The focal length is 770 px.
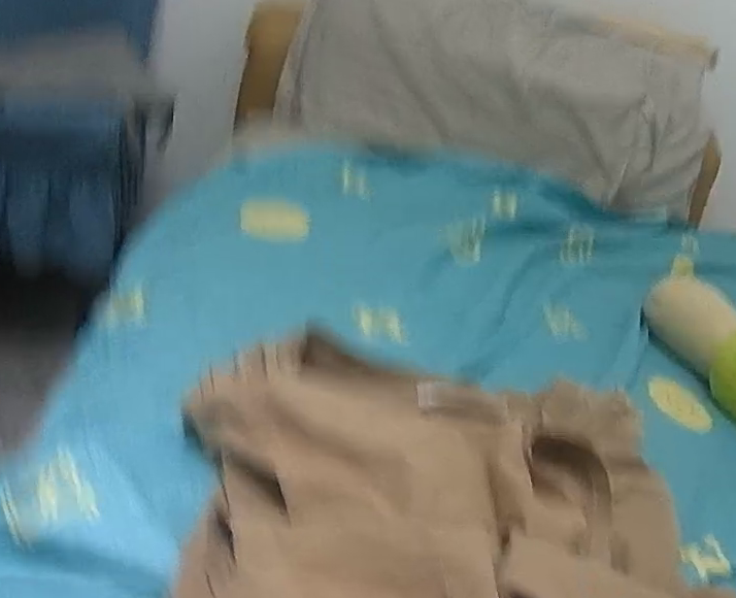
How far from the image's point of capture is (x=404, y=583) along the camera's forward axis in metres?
0.30

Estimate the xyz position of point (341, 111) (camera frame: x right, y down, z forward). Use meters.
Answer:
(-0.038, -0.281, 1.129)

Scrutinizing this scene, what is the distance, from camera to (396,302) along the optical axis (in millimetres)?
650

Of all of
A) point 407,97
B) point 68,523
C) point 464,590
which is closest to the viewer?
point 464,590

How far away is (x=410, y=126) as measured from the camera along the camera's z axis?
112.2 centimetres

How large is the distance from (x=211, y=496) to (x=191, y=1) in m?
1.14

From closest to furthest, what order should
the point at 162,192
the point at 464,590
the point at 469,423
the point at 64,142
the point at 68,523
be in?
the point at 464,590, the point at 68,523, the point at 469,423, the point at 64,142, the point at 162,192

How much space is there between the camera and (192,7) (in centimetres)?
129.3

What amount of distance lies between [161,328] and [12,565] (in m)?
0.25

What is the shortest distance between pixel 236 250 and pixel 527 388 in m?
0.29

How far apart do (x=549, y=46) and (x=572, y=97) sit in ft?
0.32

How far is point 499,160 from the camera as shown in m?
1.14

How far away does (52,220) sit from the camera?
1.03 m

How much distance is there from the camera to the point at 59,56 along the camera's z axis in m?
1.19

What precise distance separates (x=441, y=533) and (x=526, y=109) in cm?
92.1

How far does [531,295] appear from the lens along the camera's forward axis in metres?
0.73

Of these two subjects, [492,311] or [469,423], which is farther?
[492,311]

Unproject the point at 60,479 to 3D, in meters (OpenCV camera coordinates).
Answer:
(-0.156, 0.087, 0.360)

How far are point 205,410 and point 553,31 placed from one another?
3.287ft

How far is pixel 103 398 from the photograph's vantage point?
457 mm

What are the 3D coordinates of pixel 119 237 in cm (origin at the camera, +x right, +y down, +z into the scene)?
(-36.1, -9.8, 109.1)

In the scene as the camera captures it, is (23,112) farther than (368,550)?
Yes
